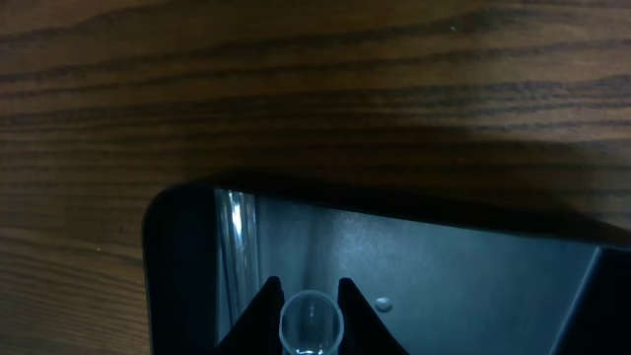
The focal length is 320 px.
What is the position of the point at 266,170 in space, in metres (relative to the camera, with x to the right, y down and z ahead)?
(-0.018, -0.004, 0.140)

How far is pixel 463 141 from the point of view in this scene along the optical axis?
0.126 m

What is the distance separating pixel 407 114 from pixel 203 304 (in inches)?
5.15

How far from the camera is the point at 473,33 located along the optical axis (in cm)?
11.5

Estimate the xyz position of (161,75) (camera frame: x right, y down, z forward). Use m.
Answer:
(-0.063, -0.044, 0.136)

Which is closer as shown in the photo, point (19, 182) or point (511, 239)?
point (511, 239)

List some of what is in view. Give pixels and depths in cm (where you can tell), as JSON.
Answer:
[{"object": "test tube", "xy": [313, 328]}, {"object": "tray", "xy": [473, 271], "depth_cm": 14.0}]

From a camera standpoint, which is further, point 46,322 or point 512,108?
point 46,322

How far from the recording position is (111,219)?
16.1 cm

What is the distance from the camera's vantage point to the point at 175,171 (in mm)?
147

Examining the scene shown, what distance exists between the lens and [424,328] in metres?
0.152

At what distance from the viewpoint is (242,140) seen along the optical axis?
13.8cm

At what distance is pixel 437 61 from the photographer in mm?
119

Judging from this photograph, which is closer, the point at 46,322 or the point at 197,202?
the point at 197,202

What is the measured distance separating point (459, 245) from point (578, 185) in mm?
50

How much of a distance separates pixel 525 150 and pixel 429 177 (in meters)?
0.037

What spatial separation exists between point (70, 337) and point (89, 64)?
159 millimetres

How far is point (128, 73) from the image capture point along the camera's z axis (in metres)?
0.138
